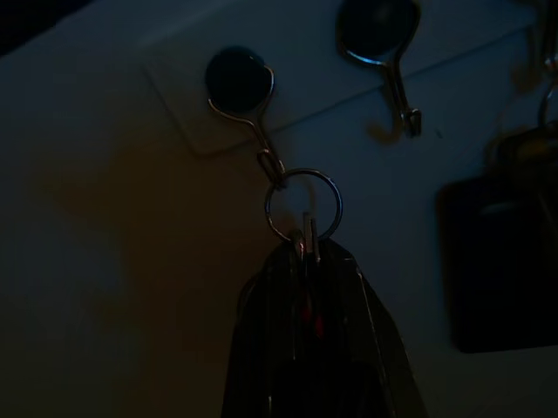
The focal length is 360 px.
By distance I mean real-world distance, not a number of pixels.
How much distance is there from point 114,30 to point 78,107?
0.027 m

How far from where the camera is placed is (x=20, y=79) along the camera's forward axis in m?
0.106

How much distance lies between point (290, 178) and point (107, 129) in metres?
0.060

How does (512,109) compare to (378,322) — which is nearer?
(378,322)

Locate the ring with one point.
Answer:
(302, 206)

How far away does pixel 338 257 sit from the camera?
9.2 cm

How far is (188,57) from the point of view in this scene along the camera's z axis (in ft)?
0.331

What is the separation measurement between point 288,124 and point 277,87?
11 mm

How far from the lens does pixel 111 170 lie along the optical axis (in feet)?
0.386

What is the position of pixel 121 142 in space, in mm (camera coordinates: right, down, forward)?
(-51, -21, 113)

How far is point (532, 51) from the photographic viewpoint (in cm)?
10.0

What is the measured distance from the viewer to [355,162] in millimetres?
115

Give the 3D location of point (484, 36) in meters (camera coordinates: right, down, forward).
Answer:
(0.056, -0.047, 0.097)

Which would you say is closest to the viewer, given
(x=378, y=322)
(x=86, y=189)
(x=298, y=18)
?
(x=378, y=322)

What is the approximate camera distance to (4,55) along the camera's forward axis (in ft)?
0.338

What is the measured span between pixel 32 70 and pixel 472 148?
0.447 ft

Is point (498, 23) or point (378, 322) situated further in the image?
point (498, 23)

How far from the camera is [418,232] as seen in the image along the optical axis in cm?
12.3
